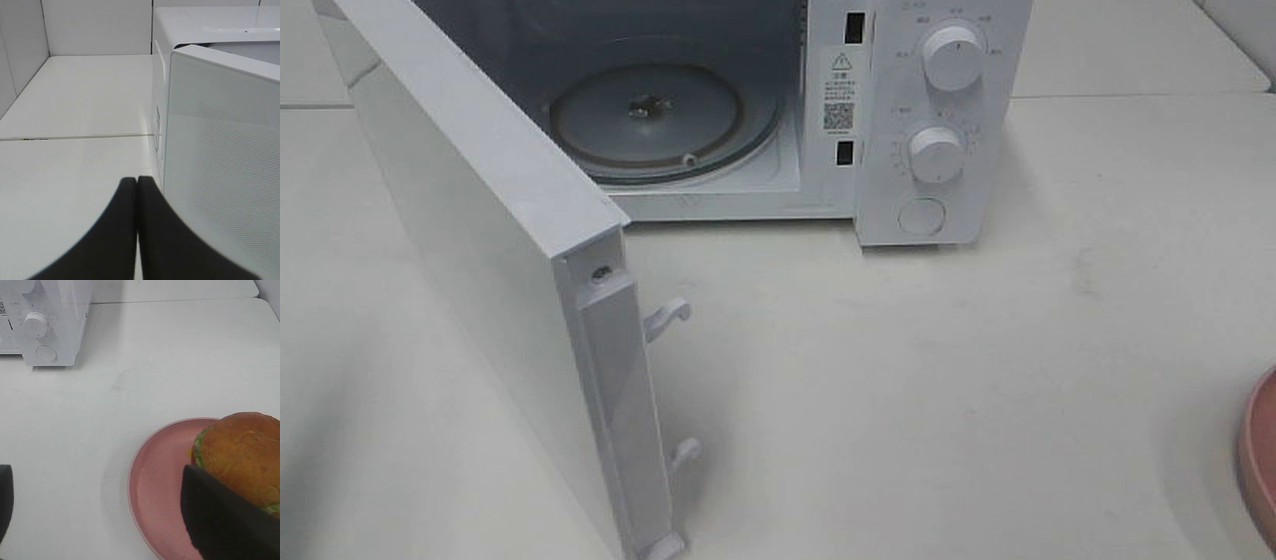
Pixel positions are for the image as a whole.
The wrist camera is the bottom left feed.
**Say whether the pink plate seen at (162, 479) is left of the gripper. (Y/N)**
N

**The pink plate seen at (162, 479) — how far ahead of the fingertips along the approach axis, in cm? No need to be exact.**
22 cm

